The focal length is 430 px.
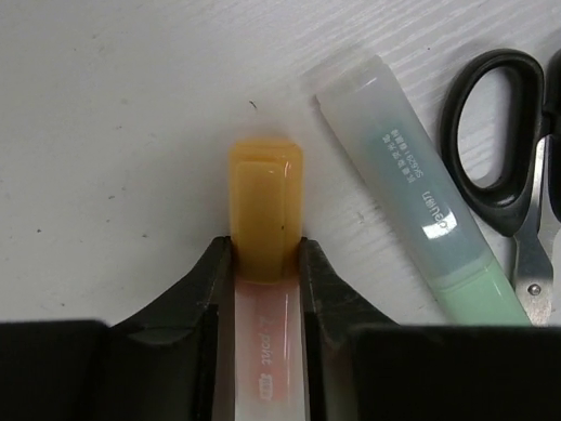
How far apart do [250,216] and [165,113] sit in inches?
1.68

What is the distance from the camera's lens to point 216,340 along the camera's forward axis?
93 mm

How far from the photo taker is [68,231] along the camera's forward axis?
14.9 cm

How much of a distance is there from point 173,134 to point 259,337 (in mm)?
80

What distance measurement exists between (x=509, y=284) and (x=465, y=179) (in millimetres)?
42

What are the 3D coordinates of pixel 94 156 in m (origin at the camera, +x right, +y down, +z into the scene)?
(-0.061, -0.018, 0.139)

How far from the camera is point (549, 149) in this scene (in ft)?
0.431

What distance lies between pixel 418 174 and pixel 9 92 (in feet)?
0.424

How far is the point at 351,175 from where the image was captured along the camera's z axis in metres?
0.140

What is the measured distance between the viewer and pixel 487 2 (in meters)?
0.120

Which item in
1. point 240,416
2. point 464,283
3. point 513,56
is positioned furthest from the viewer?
point 240,416

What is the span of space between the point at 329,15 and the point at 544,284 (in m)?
0.121

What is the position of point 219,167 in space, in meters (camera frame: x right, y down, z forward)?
(-0.020, -0.014, 0.140)

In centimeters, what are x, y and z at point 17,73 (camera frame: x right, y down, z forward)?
(-8.0, -4.2, 12.9)

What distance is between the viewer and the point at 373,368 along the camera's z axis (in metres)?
0.038

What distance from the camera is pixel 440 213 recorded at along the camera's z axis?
13.3 centimetres

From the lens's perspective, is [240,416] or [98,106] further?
[240,416]

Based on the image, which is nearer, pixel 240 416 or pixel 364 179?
pixel 364 179

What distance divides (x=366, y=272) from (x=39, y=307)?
12.3 centimetres

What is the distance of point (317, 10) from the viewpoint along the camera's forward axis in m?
0.122

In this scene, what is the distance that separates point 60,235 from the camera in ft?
0.492

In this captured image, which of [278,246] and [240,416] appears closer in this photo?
[278,246]

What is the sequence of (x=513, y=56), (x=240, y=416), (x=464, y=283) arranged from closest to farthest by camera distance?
(x=513, y=56), (x=464, y=283), (x=240, y=416)
